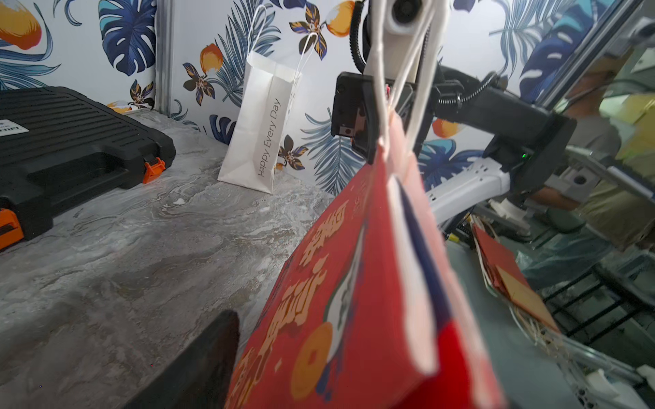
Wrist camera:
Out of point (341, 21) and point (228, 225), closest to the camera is point (228, 225).
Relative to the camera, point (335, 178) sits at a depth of 79.1 cm.
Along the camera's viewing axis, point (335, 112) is 25.4 cm out.
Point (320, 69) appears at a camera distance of 65.2 cm.
